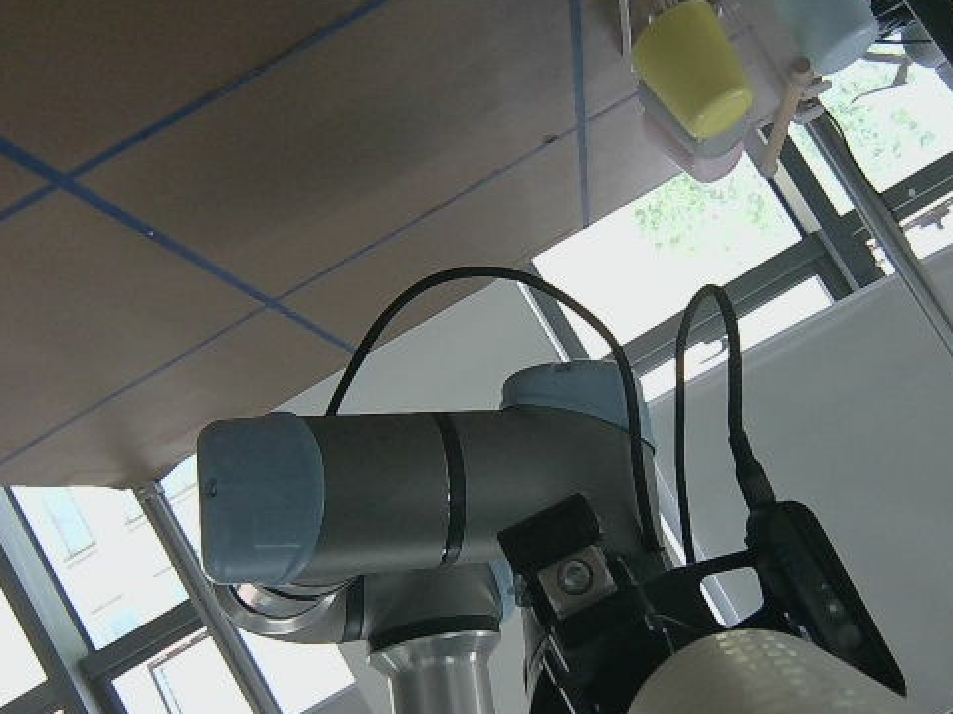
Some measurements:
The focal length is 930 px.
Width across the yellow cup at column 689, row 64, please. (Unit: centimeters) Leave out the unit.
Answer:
6.8
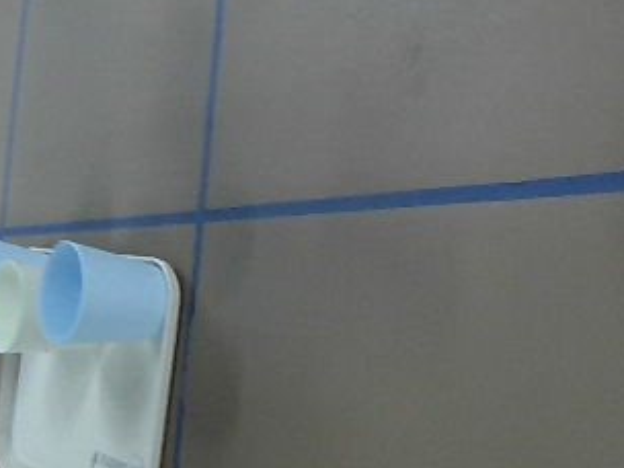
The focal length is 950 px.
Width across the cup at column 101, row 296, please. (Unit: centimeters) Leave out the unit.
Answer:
6.5
